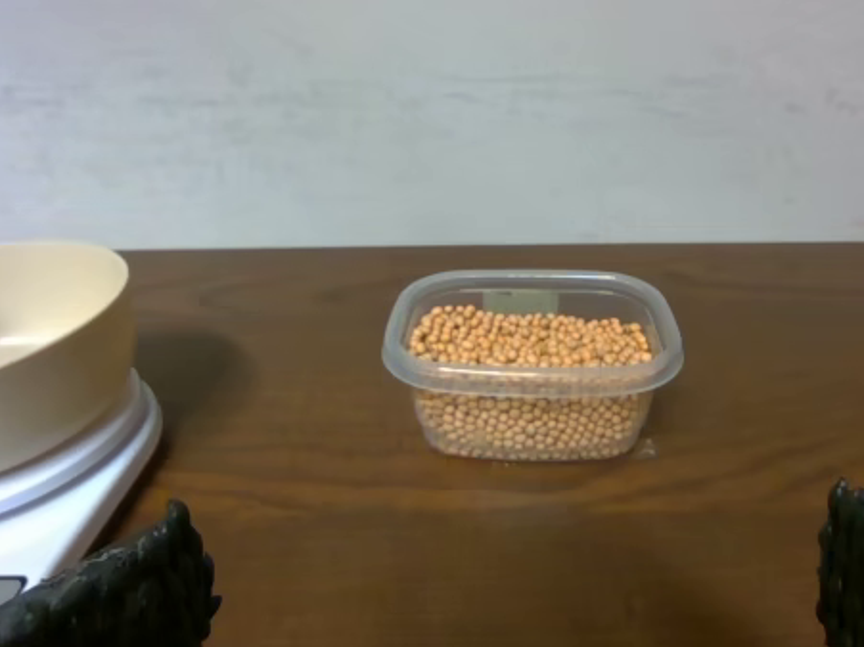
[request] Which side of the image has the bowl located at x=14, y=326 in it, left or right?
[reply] left
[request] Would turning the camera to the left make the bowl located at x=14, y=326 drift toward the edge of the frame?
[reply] no
